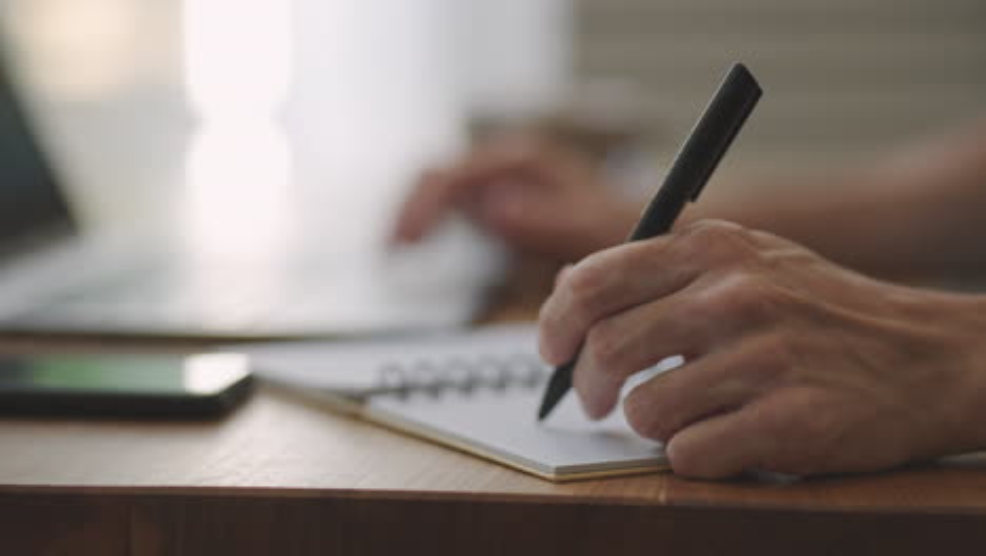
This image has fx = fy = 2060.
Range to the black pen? 25.9 inches.
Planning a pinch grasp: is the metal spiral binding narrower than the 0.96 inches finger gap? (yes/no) Yes.
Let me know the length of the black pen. 5.1 inches.
